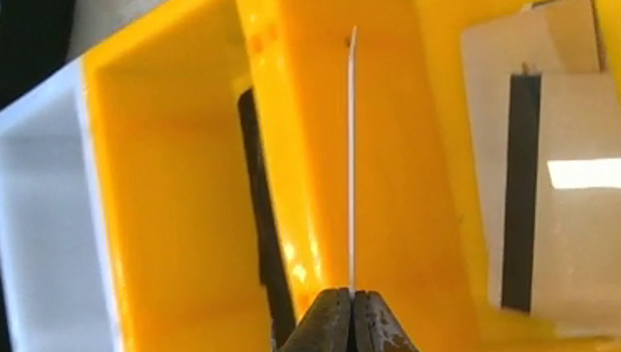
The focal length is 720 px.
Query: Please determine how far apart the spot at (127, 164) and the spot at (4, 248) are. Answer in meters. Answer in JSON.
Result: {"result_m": 0.126}
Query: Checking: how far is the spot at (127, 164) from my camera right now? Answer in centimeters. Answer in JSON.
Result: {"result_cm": 32.3}
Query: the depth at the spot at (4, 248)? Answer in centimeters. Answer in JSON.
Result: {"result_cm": 40.3}
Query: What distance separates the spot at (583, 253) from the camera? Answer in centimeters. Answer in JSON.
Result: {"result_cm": 23.7}
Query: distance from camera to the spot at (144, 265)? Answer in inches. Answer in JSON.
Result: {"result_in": 12.5}
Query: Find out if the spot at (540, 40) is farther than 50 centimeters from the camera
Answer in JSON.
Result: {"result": false}
